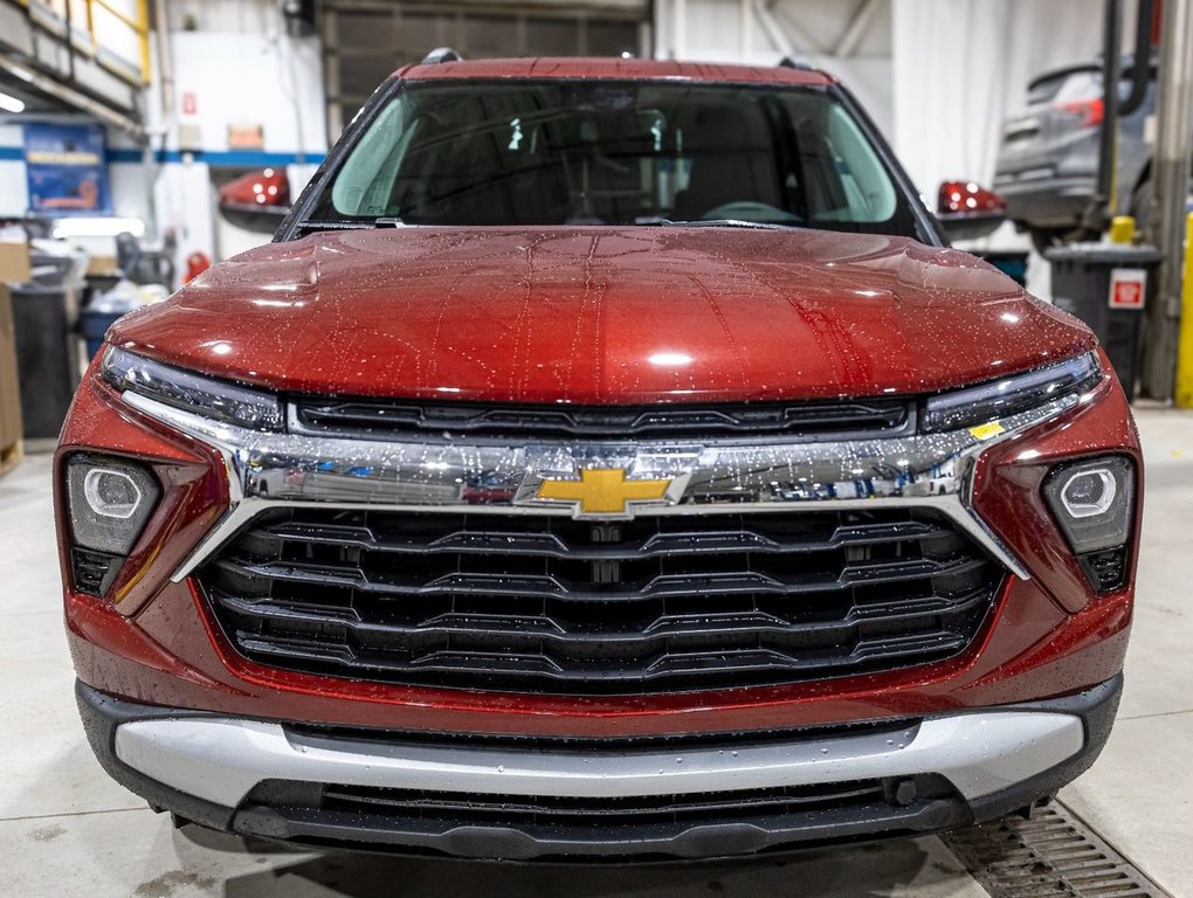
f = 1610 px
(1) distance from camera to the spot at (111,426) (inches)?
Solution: 102.3 in.
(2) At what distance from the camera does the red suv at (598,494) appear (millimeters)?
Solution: 2453 mm.
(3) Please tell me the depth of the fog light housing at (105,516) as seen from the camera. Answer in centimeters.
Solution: 258.5 cm.
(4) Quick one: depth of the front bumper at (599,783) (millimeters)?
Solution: 2492 mm.
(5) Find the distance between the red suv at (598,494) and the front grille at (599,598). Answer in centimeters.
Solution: 17.0 cm.
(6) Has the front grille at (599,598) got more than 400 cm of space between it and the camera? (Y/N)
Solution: N.
